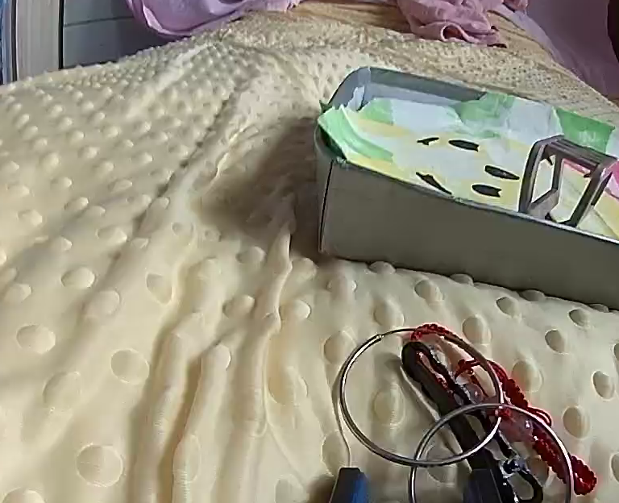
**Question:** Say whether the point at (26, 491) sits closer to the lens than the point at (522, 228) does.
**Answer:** yes

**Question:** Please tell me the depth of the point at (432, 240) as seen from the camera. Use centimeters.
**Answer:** 16.9 cm

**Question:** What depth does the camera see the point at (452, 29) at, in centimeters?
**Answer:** 99.0 cm

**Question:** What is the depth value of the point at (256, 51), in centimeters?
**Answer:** 47.7 cm

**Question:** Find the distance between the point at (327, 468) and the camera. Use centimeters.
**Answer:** 10.6 cm

